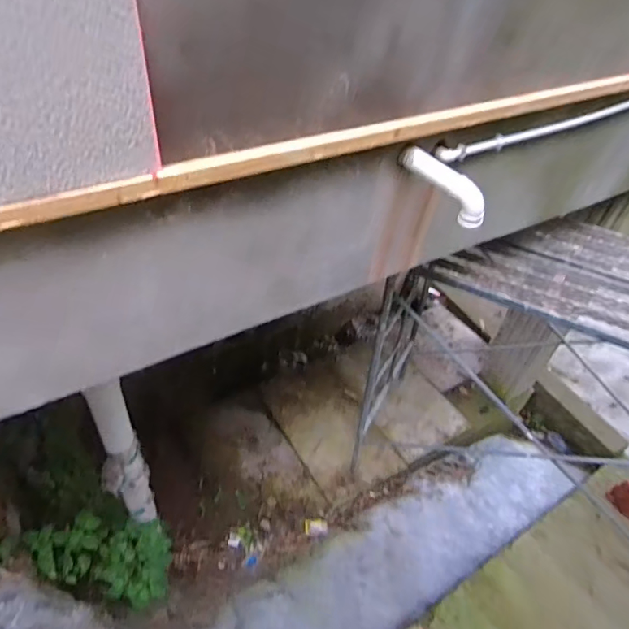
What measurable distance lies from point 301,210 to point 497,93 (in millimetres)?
598

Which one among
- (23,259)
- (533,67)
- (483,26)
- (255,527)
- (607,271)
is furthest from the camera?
(255,527)

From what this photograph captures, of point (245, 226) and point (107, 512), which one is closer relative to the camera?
point (245, 226)

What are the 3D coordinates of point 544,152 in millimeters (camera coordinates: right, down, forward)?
(793, -558, 1595)

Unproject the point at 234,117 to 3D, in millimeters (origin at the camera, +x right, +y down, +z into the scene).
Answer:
(-144, -354, 832)

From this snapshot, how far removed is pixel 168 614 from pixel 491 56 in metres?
2.32

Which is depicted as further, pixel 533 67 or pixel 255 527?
pixel 255 527

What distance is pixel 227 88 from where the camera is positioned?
0.80m

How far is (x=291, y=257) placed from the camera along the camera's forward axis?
1.15m

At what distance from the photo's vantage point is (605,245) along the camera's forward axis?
84.76 inches

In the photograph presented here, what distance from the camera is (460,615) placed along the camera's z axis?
1752 millimetres

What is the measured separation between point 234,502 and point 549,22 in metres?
2.62

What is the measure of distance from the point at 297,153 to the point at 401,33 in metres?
0.30

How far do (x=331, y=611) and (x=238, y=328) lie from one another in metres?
1.51

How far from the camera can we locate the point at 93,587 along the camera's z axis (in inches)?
78.45

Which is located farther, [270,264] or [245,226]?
[270,264]

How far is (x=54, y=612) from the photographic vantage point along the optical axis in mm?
1668

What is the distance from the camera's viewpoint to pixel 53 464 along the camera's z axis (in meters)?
2.23

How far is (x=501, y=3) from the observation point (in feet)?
3.26

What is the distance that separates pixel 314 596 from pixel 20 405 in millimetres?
1650

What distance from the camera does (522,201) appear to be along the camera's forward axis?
1.71 metres

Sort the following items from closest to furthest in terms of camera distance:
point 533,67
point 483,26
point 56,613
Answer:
point 483,26
point 533,67
point 56,613

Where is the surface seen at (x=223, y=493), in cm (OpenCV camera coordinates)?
(-54.2, 106.2, 274.6)
